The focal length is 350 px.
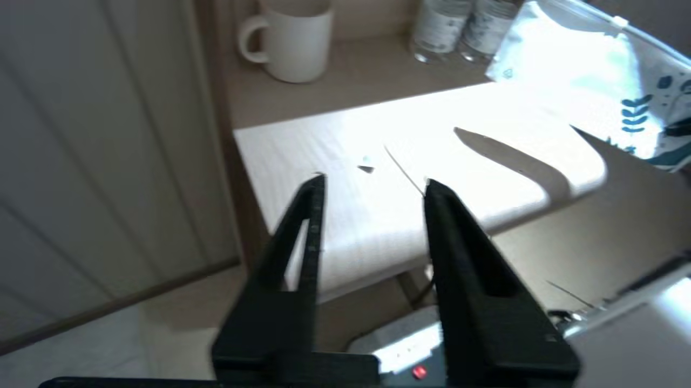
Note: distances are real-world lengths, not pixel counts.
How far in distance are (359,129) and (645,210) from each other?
5.233 ft

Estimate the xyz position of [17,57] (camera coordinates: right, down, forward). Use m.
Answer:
(-0.314, -0.134, 0.327)

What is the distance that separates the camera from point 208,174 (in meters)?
0.59

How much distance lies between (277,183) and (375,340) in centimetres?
56.5

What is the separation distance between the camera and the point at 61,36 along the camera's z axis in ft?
1.07

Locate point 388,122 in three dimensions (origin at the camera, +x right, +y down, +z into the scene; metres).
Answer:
(0.051, -0.094, 0.436)

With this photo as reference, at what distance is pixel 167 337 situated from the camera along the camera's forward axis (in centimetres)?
90.8

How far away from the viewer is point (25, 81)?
0.35m

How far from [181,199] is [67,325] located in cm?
56.1

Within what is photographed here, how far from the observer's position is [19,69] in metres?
0.34

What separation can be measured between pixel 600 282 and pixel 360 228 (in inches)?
50.73

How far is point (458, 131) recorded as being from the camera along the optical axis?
1.464 feet

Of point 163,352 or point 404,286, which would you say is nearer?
point 163,352

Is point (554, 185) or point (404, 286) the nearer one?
point (554, 185)

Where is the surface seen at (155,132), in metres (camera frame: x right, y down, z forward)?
(-0.259, -0.088, 0.468)

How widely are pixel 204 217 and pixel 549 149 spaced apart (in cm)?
60.8

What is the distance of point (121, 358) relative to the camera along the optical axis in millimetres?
872

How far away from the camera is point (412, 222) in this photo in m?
0.36

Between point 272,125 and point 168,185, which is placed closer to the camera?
point 272,125

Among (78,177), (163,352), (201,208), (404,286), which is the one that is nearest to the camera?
(78,177)

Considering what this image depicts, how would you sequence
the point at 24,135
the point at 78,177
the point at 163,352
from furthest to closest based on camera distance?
the point at 163,352 → the point at 78,177 → the point at 24,135

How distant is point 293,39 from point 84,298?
742 mm

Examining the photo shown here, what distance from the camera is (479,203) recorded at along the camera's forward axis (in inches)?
15.39
